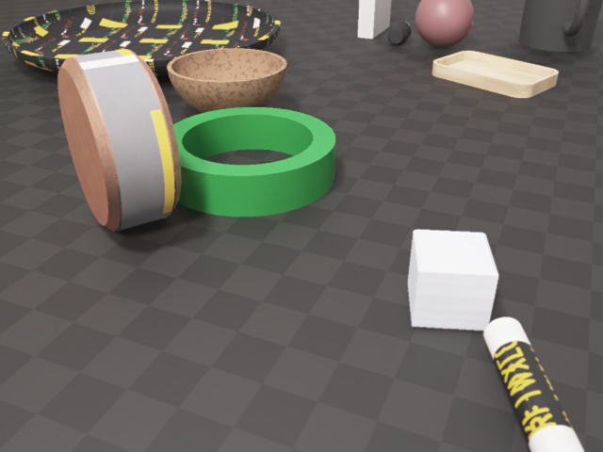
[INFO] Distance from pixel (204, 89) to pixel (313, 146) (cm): 10.3 cm
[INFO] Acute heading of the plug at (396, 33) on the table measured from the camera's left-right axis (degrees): 71°
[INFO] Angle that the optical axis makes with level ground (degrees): 31°
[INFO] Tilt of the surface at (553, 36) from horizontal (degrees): 89°
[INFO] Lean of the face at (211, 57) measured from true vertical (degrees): 10°
